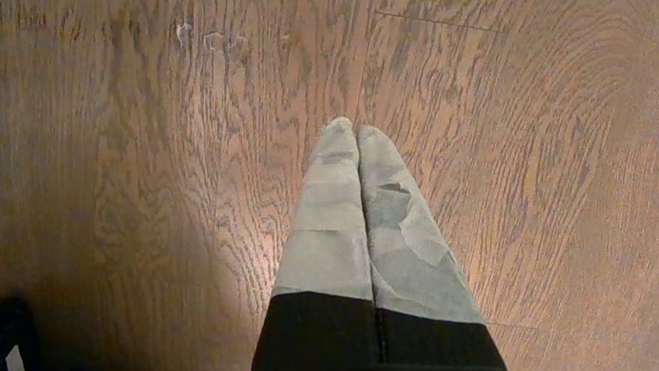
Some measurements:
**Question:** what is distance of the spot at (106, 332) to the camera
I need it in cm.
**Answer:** Somewhere near 58.3cm.

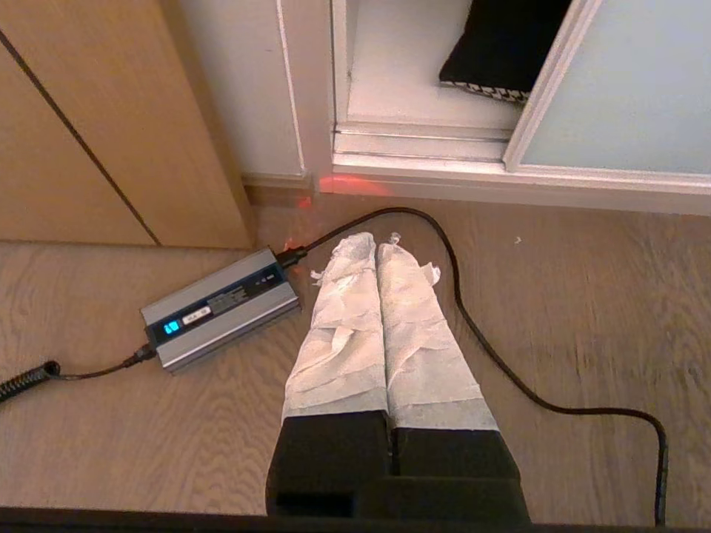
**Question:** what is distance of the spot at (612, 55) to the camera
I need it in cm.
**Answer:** Somewhere near 60.8cm.

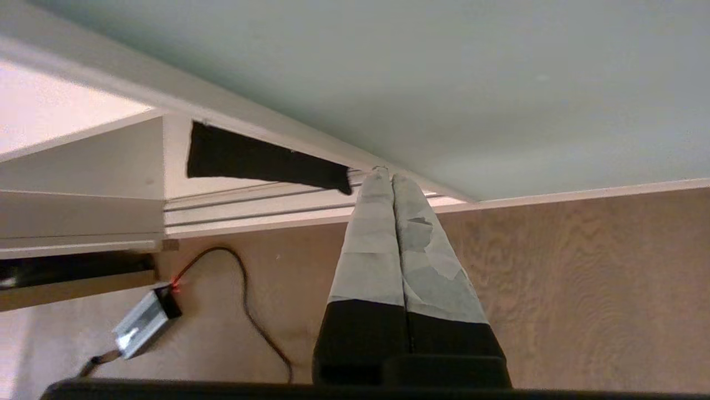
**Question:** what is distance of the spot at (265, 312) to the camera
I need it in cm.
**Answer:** Somewhere near 94.5cm.

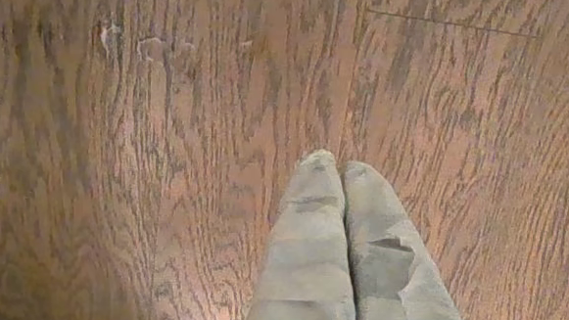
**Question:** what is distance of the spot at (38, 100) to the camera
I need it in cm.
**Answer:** Somewhere near 48.7cm.

